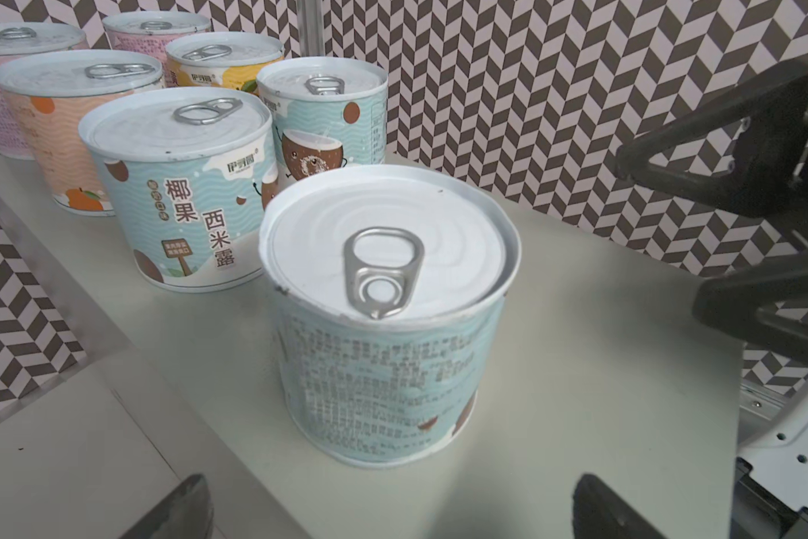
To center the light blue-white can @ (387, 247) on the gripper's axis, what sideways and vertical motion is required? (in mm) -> 2 to the right, then 45 up
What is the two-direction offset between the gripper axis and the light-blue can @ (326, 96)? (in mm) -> 27 to the left, then 76 up
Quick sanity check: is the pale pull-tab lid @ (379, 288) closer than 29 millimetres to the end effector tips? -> Nope.
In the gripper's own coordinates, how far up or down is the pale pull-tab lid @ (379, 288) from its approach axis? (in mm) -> 42 up
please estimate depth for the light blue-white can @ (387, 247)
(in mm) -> 108
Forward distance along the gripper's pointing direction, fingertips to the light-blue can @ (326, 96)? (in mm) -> 151
